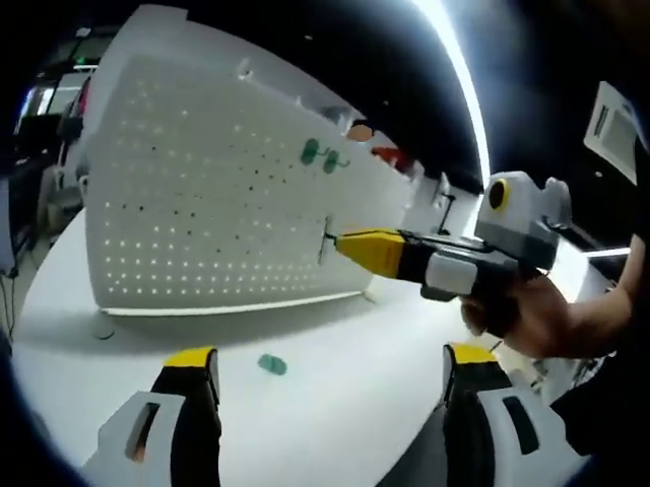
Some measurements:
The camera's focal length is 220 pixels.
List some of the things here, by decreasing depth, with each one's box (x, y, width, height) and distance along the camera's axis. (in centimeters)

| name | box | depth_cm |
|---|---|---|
| red object | [371, 147, 43, 26] | 382.8 |
| green plastic hook | [323, 151, 27, 24] | 36.8 |
| green plastic hook | [301, 138, 28, 27] | 33.0 |
| white pegboard | [86, 57, 327, 252] | 25.1 |

